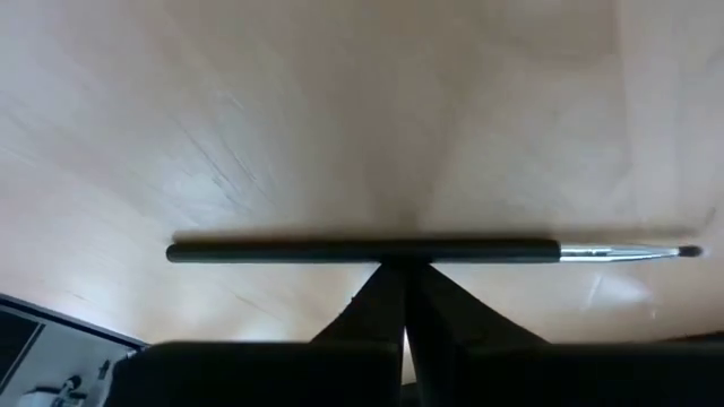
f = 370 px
Seen from the camera, point (197, 371) lies at a depth of 0.04 m.
Between point (242, 375) and point (433, 251), the one more in the foreground is point (242, 375).
The distance between the camera and point (353, 320) comes out to 0.06 m.
